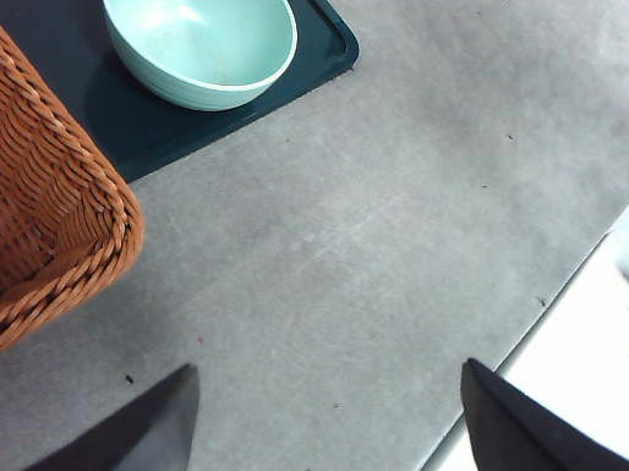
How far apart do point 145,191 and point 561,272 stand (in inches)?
13.51

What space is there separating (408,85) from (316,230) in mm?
181

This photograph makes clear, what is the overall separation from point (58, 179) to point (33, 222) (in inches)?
1.43

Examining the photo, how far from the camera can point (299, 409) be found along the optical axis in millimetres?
331

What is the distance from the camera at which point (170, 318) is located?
32.2 cm

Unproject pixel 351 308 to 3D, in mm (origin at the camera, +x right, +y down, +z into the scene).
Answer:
(25, 50, 373)

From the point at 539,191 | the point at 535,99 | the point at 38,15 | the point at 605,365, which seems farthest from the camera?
the point at 535,99

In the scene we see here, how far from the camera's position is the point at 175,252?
339mm

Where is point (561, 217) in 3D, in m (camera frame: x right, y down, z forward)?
(0.223, -0.017, 0.498)

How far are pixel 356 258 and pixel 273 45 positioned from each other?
15.6cm

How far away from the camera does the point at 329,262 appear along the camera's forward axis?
381mm

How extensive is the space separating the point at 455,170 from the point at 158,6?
260mm

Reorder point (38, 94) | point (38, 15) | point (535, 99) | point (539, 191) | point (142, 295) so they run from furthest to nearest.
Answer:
point (535, 99) → point (539, 191) → point (38, 15) → point (142, 295) → point (38, 94)

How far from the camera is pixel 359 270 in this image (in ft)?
1.27

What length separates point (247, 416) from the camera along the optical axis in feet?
1.04

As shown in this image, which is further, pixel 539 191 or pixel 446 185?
pixel 539 191

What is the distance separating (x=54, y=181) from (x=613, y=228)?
1.574 ft

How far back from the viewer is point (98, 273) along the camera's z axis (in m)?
0.26

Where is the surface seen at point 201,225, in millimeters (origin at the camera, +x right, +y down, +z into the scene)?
(-71, -6, 353)

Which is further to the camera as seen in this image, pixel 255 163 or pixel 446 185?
pixel 446 185

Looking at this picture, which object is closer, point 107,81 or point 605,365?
point 107,81

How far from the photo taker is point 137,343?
0.31 metres

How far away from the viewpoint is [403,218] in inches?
16.65
